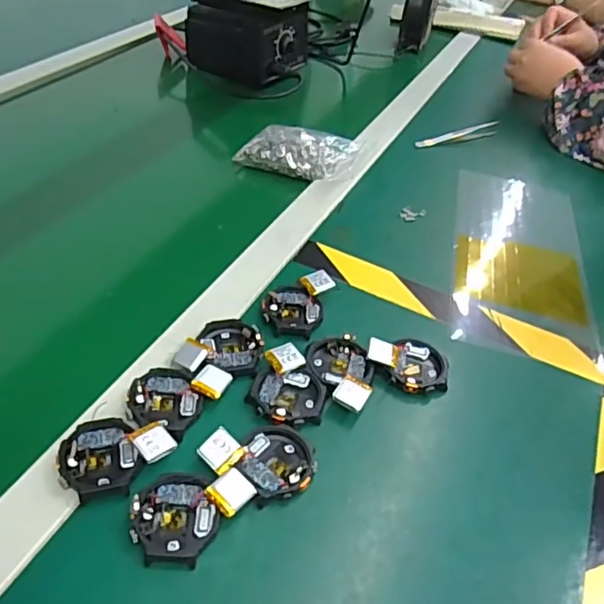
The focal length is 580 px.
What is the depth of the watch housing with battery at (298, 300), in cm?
47.3
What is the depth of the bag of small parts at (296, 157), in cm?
66.2
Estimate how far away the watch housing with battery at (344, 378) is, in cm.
42.2
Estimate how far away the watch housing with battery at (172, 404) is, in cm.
38.9
